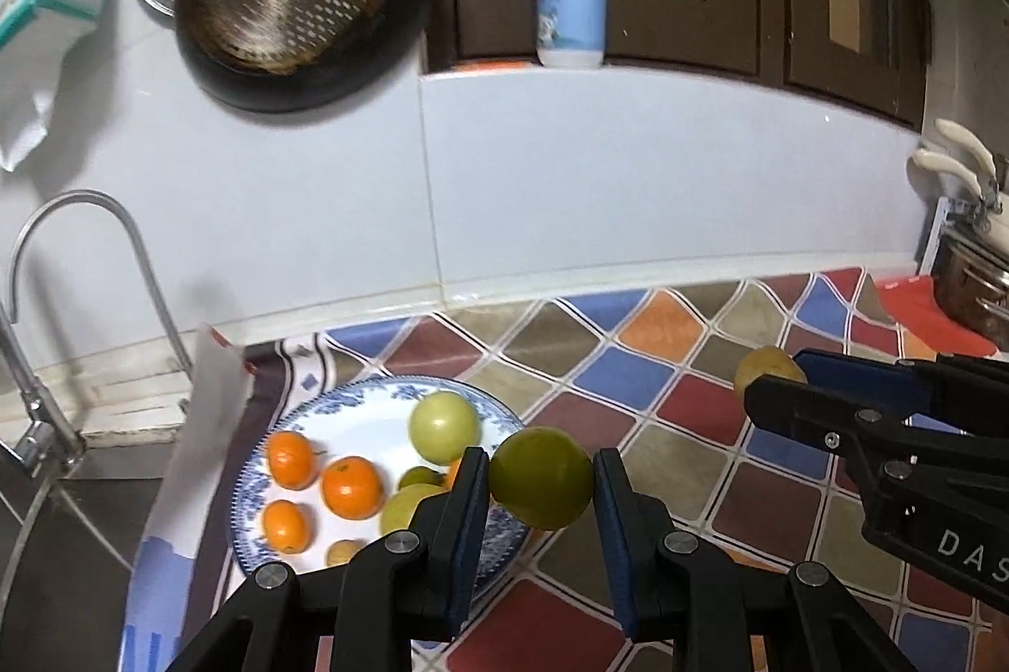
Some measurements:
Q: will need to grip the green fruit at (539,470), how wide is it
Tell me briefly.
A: About 0.028 meters across.
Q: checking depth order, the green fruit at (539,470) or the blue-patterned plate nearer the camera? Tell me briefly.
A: The green fruit, I think.
